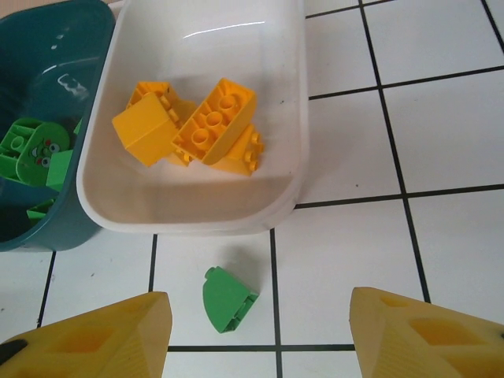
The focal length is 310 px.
Is the target, the white tub at (190,43), left or right of where the fingers are?
=> left
How far forward, along the gripper's axis, is the white tub at (190,43) from the tips of the jaws, in centimetres? Just the number.
=> 29.3
